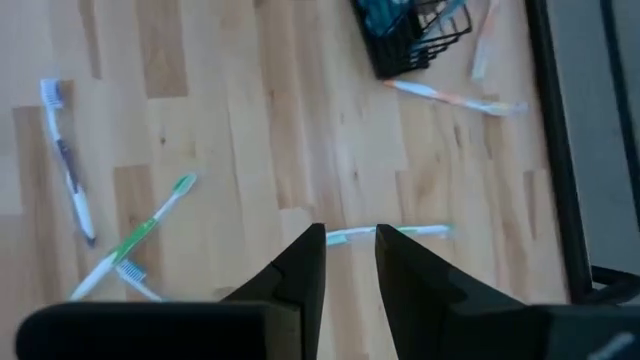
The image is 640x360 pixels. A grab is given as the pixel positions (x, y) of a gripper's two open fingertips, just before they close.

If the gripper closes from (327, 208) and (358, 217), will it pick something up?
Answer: No

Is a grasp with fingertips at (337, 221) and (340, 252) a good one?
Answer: Yes

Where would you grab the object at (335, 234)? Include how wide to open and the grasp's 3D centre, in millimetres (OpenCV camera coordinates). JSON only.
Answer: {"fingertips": [[338, 221], [339, 253]], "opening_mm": 39, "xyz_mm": [24, 70, 401]}

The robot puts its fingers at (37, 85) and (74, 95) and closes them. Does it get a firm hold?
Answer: Yes

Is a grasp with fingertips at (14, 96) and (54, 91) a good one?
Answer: No

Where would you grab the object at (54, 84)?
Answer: [[34, 98], [73, 93]]

